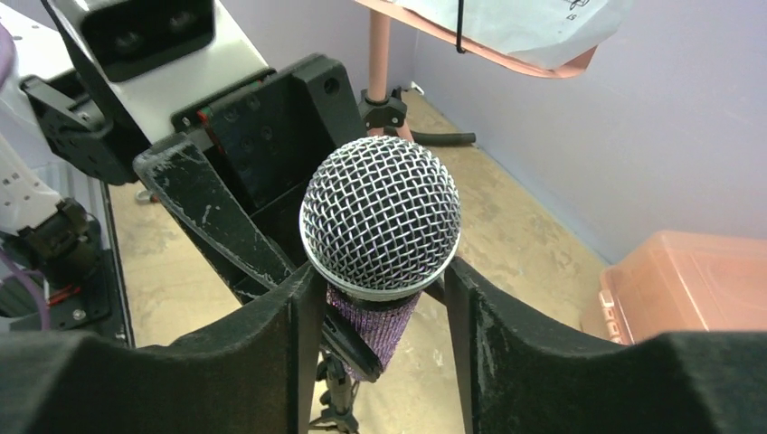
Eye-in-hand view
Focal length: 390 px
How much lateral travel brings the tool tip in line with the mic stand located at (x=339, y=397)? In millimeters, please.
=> left 46 millimeters
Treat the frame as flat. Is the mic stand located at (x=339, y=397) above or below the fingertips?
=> below
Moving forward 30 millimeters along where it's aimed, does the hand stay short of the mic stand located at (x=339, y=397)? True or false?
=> false
